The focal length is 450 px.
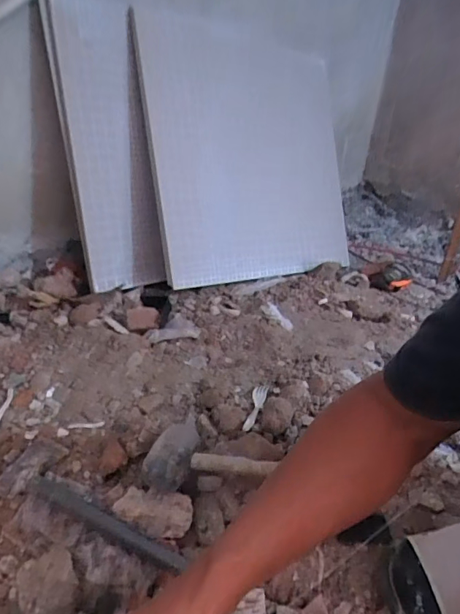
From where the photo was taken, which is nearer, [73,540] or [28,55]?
[73,540]

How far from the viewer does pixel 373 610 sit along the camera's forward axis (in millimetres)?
486

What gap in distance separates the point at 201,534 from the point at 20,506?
22.9cm

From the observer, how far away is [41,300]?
938mm

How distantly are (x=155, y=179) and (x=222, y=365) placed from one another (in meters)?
0.492

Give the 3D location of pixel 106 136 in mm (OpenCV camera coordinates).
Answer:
(-270, -372, 971)

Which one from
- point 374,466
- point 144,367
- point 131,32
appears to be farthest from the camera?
point 131,32

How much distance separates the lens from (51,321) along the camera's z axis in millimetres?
913

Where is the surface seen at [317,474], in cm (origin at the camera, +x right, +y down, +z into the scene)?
(6.5, 12.4, 33.1)

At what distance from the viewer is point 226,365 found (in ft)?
2.806

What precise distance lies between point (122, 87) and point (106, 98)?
0.055m

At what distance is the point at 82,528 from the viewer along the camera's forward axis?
0.544m

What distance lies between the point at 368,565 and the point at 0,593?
1.391ft

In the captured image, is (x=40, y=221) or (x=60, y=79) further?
(x=40, y=221)

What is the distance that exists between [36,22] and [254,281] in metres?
0.707

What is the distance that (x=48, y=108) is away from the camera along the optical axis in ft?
3.347

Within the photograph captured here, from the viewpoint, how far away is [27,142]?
1.000 m

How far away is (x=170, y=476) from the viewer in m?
0.564

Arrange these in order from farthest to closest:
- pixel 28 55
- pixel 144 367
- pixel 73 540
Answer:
1. pixel 28 55
2. pixel 144 367
3. pixel 73 540

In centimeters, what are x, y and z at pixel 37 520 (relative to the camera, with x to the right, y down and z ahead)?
(-23.8, 26.3, 55.0)

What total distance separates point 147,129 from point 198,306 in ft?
1.464

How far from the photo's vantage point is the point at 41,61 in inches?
36.92
